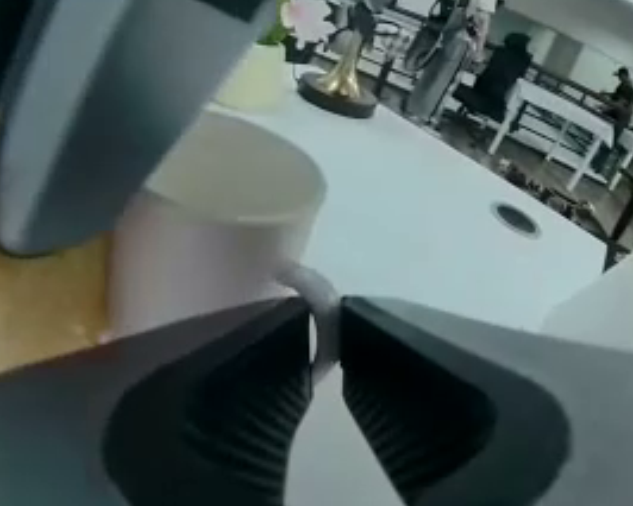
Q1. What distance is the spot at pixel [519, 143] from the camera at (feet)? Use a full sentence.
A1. Measured from the camera, the spot at pixel [519, 143] is 11.7 feet away.

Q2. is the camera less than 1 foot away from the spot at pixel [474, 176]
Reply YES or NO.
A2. NO

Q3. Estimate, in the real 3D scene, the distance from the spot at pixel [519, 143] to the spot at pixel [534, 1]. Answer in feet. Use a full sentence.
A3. The distance of the spot at pixel [519, 143] from the spot at pixel [534, 1] is about 5.7 feet.

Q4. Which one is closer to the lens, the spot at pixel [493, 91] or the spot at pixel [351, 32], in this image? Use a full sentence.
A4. Of the spot at pixel [351, 32] and the spot at pixel [493, 91], the one nearer the lens is the spot at pixel [351, 32].

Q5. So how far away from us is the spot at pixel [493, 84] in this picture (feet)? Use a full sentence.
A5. Seen from the camera, the spot at pixel [493, 84] lies at a depth of 9.4 feet.

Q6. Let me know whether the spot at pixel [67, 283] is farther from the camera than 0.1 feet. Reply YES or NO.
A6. YES

